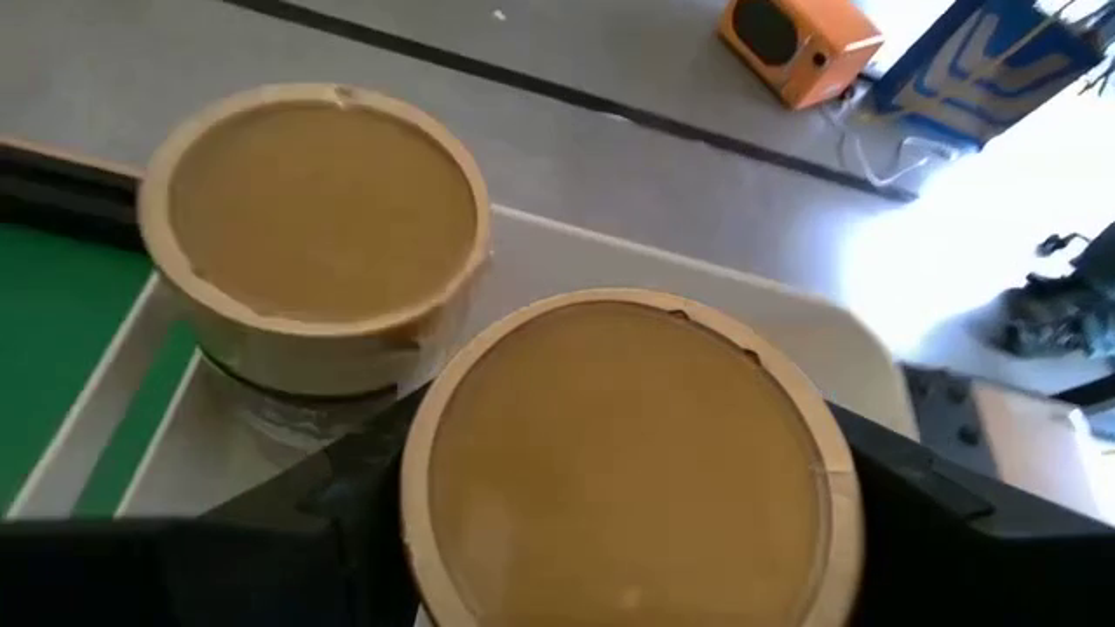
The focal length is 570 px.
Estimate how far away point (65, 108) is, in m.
1.16
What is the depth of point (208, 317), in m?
0.10
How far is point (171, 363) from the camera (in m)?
0.20
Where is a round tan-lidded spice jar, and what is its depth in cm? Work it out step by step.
Pixel: (316, 192)
Edge pixels: (314, 84), (314, 396)
Apparent size = 396 - 84 = 312 px
Real size ≈ 6.6 cm
Distance = focal length × real size / apparent size = 570 × 6.6 / 312 = 12.1 cm
